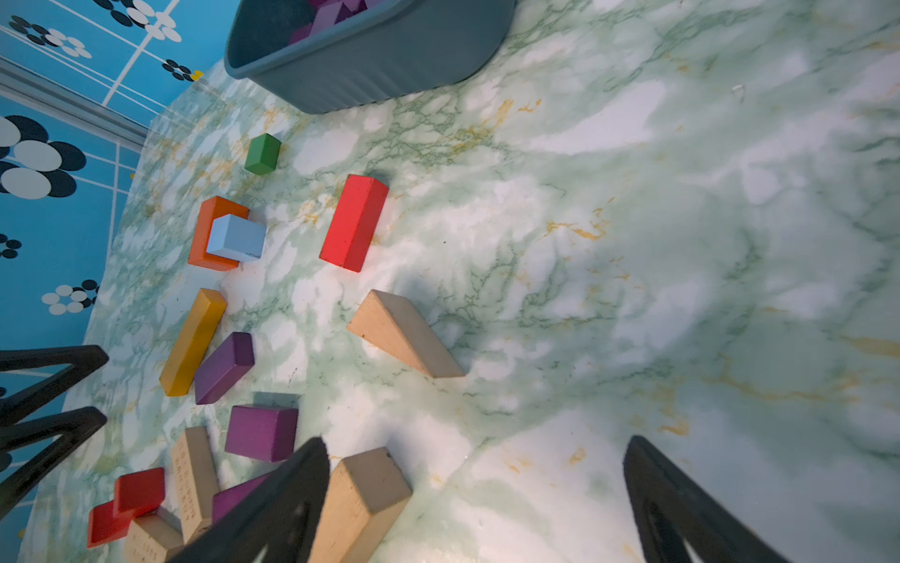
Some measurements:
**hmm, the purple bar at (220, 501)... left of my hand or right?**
Left.

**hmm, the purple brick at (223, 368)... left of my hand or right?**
Left.

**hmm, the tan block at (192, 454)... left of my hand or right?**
Left.

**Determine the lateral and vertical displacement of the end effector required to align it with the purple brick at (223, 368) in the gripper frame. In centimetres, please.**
Left: 19.4cm, down: 8.3cm.

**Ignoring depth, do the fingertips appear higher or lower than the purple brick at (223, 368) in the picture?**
Lower.

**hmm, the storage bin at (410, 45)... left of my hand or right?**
Left.

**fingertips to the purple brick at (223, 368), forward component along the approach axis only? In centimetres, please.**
12.6cm.

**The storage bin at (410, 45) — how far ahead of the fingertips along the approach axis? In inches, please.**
5.9in.

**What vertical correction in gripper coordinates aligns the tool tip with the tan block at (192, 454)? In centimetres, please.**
Down: 13.6cm.

